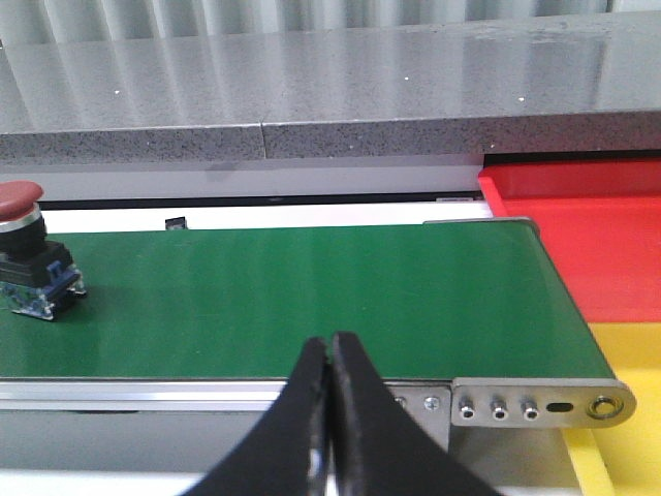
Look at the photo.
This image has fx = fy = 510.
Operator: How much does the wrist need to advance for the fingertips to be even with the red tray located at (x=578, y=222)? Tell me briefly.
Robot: 36.0 centimeters from the fingertips.
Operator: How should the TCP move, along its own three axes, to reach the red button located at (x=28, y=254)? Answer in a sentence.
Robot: It's 17.0 centimeters left, 3.9 centimeters down and 16.4 centimeters forward.
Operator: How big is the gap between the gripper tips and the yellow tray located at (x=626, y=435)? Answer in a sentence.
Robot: It's 24.2 centimeters.
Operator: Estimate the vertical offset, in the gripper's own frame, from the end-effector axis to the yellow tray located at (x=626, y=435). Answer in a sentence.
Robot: The gripper should go 13.0 centimeters down.
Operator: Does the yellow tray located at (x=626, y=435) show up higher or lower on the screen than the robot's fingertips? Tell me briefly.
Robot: The yellow tray located at (x=626, y=435) is lower in the 2D image.
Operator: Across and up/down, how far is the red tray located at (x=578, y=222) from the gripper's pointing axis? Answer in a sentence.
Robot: In the gripper frame, pointing the fingers straight at the red tray located at (x=578, y=222) calls for a shift of 23.1 centimeters right and 8.7 centimeters down.
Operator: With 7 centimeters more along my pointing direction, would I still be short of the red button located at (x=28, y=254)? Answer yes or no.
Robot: Yes
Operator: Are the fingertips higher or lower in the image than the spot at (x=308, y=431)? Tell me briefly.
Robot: In the image, the fingertips appear higher than the spot at (x=308, y=431).
